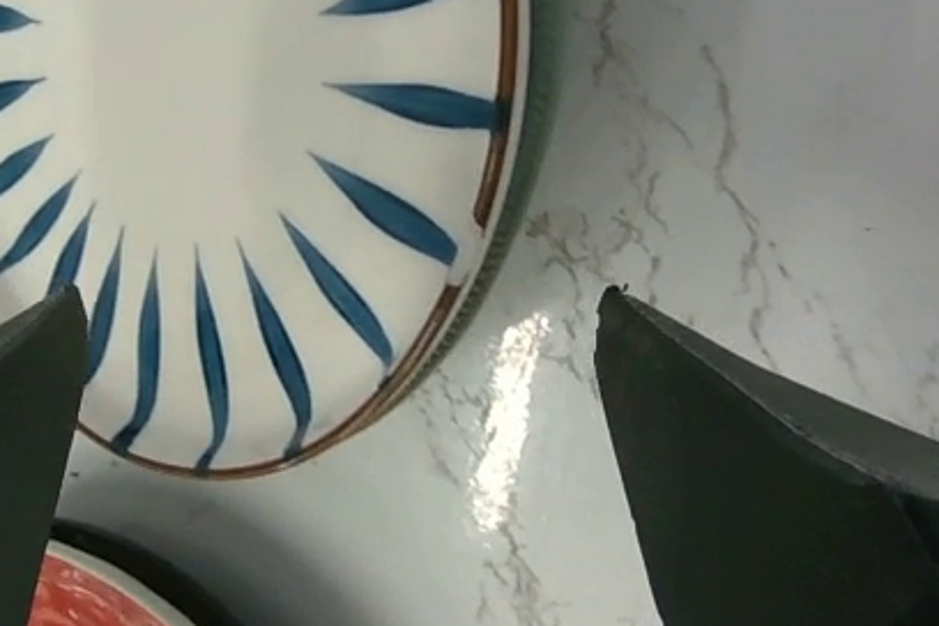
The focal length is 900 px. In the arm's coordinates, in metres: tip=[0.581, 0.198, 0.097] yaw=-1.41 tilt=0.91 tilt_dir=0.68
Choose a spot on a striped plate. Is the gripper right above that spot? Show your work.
Striped plate: pixel (344, 307)
Going straight down, the gripper lands at: (418, 287)
Gap right in the image ≈ -0.020 m
Gap up in the image ≈ -0.008 m
Image right, in the arm's axes = (cos(yaw), sin(yaw)) = (cos(-1.41), sin(-1.41)) = (0.160, -0.987)
Image up, in the arm's axes = (-sin(yaw), cos(yaw)) = (0.987, 0.160)
Move = gap right × image right + gap up × image up = -0.020 × (0.160, -0.987) + (-0.008) × (0.987, 0.160) = (-0.011, 0.018) m
Target = tip + move = (0.581, 0.198) + (-0.011, 0.018) = (0.570, 0.216) m
Length of the move = √((-0.011)² + 0.018²) = 0.021 m
Lined up (within 0.02 m)? 0.021 ≥ 0.02, so no
